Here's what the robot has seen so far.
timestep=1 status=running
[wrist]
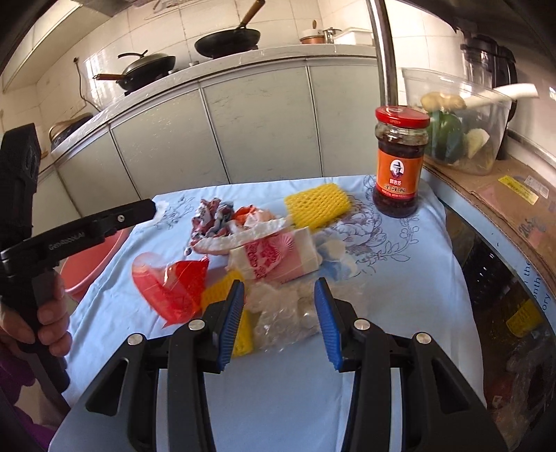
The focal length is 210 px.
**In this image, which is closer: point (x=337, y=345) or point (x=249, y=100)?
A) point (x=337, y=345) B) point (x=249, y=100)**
A

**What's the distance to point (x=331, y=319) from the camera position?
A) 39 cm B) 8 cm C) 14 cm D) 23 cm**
B

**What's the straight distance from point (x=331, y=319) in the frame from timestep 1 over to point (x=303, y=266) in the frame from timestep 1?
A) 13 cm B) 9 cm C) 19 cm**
A

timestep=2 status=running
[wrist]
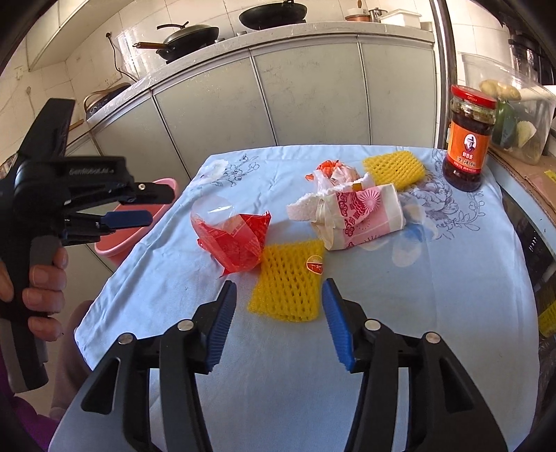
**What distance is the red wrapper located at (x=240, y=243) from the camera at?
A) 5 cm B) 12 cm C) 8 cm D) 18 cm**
D

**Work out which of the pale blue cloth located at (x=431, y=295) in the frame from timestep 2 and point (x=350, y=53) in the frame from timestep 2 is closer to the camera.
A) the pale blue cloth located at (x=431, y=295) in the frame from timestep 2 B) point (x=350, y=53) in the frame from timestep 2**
A

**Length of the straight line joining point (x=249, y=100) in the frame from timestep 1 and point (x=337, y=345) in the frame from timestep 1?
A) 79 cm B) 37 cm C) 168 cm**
A

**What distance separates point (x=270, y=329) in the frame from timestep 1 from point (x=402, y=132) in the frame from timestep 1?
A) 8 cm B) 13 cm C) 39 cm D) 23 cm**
D

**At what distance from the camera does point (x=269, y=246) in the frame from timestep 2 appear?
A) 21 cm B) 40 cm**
A

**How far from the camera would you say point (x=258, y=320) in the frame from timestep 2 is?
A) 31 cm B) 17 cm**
B

